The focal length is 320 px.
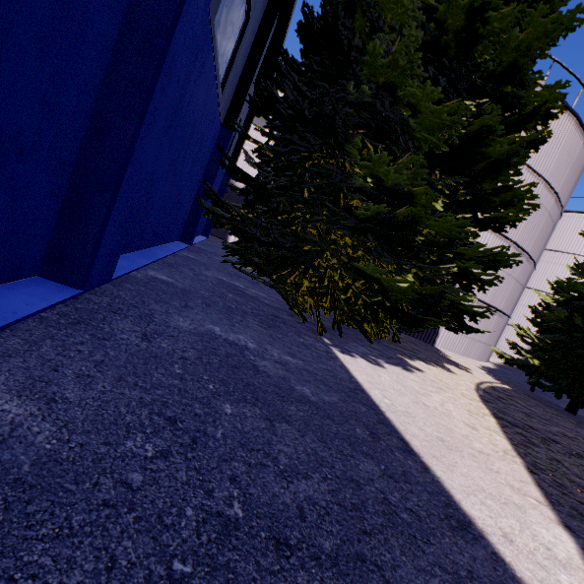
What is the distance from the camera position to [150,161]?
435 centimetres

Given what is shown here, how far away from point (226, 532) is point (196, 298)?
14.7 ft

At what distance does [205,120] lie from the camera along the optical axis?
368 inches

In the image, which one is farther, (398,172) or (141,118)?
(398,172)

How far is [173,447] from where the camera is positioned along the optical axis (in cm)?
205

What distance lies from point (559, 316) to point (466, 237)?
6.51 metres

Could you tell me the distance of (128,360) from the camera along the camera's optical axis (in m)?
2.82

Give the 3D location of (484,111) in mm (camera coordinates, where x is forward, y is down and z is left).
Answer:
(7958, -4606, -4904)

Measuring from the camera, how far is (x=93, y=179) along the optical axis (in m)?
3.60

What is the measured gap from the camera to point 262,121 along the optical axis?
2927cm

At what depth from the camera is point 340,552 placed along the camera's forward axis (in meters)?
1.80

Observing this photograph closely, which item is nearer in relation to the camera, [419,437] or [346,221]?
[419,437]

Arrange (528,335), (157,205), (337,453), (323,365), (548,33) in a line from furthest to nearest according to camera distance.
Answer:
(528,335) > (548,33) > (157,205) > (323,365) > (337,453)

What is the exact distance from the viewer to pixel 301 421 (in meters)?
3.03

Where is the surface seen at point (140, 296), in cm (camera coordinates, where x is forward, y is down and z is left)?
(461, 7, 222)

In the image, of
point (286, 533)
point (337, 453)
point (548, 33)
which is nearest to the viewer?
point (286, 533)

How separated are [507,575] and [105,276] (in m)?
5.11

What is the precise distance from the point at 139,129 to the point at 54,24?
117 cm

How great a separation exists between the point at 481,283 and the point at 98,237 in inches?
351

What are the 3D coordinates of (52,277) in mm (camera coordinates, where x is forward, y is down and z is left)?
(3725, -177, 2827)

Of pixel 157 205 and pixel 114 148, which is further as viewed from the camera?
pixel 157 205

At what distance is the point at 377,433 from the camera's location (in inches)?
136

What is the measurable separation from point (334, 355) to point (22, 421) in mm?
4729
